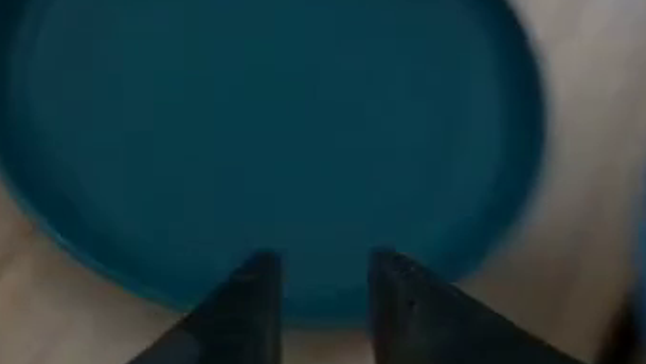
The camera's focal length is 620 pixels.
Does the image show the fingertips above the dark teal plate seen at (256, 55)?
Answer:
No
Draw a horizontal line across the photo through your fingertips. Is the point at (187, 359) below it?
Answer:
Yes
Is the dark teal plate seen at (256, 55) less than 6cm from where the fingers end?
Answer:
No
